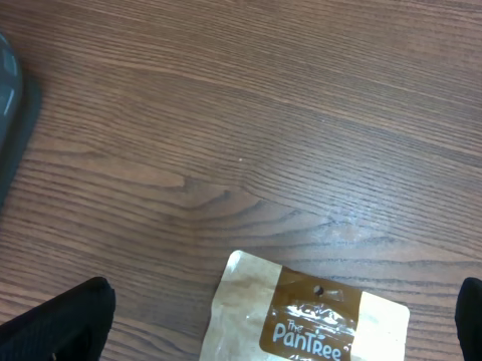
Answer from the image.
camera range to the packet at pixel (289,316) = 249 mm
finger alignment to the packet at pixel (289,316) = right by 8 mm, down by 130 mm
